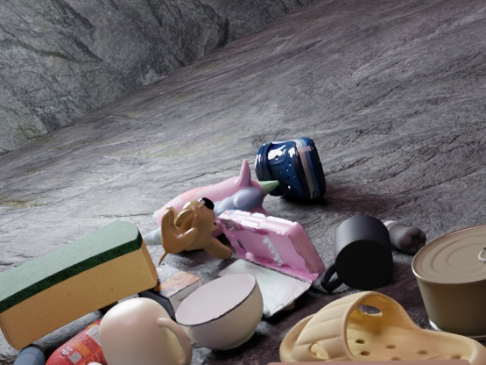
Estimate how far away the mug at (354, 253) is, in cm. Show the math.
Edges: (356, 213), (357, 289)
Actual size ≈ 9.8 cm
Apparent size = √((357 − 356)² + (289 − 213)²) = 76 px
Focal length ≈ 800 px
Distance = focal length × actual size / apparent size = 800 × 9.8 / 76 = 103.2 cm
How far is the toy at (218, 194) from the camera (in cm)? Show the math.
Edges: (148, 245), (273, 180)
Actual size ≈ 23.6 cm
Apparent size = √((273 − 148)² + (245 − 180)²) = 141 px
Distance = focal length × actual size / apparent size = 800 × 23.6 / 141 = 133.9 cm
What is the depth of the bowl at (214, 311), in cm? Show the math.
Edges: (175, 312), (263, 312)
Actual size ≈ 11.2 cm
Apparent size = 263 − 175 = 88 px
Distance = focal length × actual size / apparent size = 800 × 11.2 / 88 = 101.8 cm
